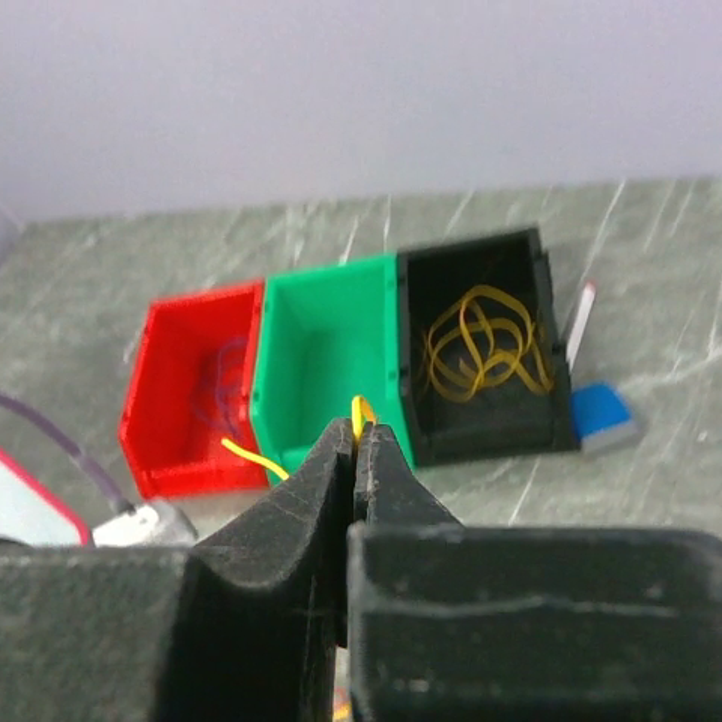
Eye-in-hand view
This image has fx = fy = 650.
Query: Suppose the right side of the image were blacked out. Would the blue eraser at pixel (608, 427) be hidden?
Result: Yes.
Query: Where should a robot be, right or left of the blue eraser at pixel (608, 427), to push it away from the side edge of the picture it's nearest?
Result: Right.
